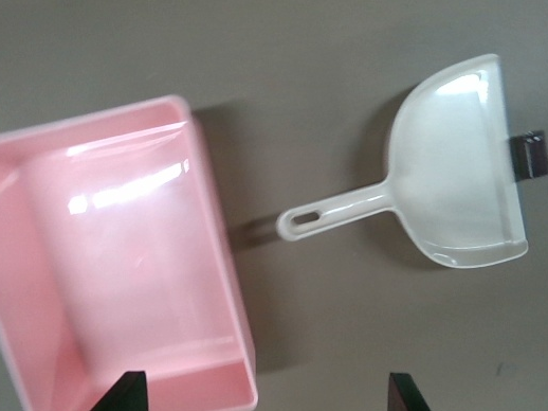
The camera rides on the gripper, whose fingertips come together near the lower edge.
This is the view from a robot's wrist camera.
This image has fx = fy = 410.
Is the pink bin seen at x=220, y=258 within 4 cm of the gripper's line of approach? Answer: no
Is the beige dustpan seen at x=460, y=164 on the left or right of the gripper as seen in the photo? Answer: For the beige dustpan seen at x=460, y=164, it's right.
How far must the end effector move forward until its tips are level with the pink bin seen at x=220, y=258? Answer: 9.5 in.
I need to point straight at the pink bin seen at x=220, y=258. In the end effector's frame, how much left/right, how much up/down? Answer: The alignment correction needed for the pink bin seen at x=220, y=258 in the end effector's frame is 2.4 in left and 1.0 in up.
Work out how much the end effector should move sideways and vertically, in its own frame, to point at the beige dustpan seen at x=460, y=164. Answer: Move the gripper 8.2 in right and 4.9 in up.
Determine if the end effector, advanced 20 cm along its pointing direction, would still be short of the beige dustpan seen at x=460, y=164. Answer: yes
